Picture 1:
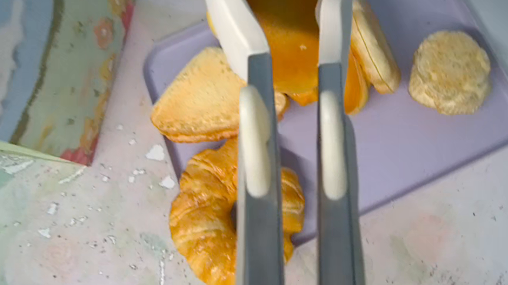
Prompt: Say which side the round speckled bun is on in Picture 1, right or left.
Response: Right.

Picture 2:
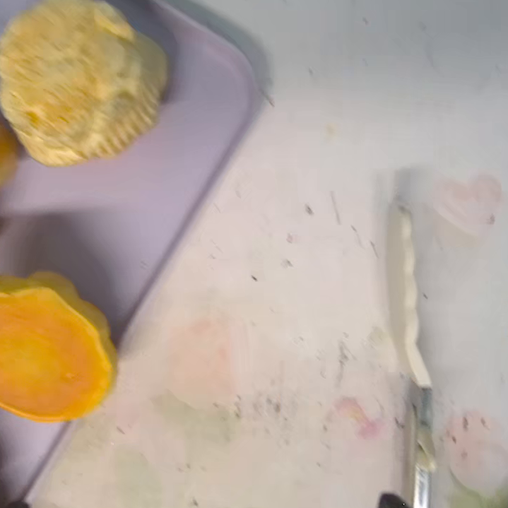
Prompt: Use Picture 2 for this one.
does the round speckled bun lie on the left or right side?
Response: Left.

